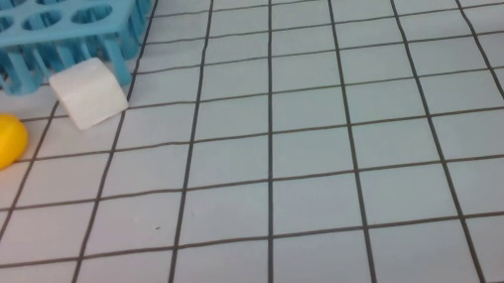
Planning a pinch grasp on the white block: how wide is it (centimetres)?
approx. 3.4 centimetres
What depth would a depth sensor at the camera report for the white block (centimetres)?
approx. 37.6 centimetres
